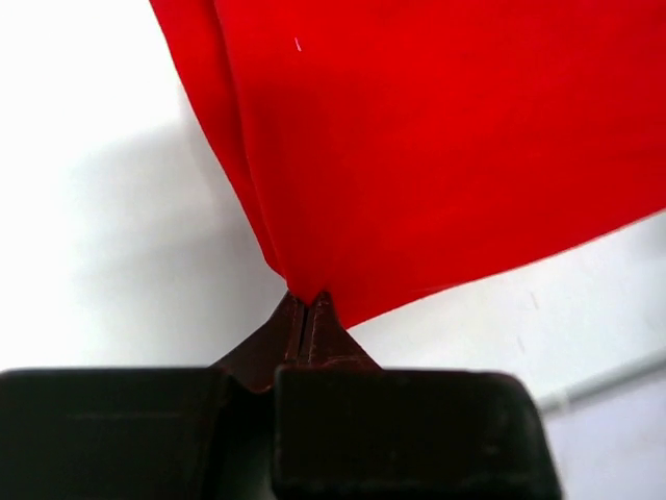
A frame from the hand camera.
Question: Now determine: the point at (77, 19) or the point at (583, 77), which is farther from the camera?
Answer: the point at (583, 77)

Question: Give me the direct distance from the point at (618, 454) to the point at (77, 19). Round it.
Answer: 20 inches

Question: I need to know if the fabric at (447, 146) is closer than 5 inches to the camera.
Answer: no

